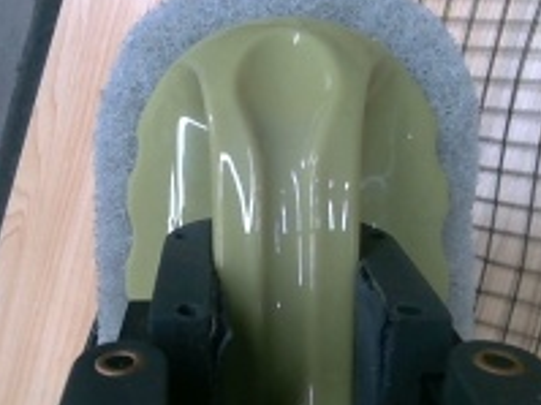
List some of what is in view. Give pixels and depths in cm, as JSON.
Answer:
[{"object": "yellow-green scrubber", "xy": [292, 115], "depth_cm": 9.0}]

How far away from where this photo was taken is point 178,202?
0.104m

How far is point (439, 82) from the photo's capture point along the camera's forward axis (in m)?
0.110

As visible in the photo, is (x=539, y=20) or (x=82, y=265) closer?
(x=539, y=20)

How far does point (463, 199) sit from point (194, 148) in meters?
0.053

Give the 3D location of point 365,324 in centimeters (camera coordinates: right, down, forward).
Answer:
(1.3, 1.7, 8.5)

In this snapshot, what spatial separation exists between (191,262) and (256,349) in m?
0.016

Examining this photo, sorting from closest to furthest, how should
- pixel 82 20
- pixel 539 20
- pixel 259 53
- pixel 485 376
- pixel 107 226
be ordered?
pixel 485 376
pixel 259 53
pixel 107 226
pixel 539 20
pixel 82 20

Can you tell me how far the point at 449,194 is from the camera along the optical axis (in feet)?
0.371

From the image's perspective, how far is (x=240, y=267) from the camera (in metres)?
0.086

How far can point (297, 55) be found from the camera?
92 mm

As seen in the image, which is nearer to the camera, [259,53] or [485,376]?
[485,376]

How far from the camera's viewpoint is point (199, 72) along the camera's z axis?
0.095m

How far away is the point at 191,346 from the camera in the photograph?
74 mm

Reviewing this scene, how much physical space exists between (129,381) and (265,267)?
28 millimetres

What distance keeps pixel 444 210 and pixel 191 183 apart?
45 mm

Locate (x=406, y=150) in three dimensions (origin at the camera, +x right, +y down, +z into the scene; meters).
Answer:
(0.023, -0.009, 0.102)

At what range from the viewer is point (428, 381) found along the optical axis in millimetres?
78
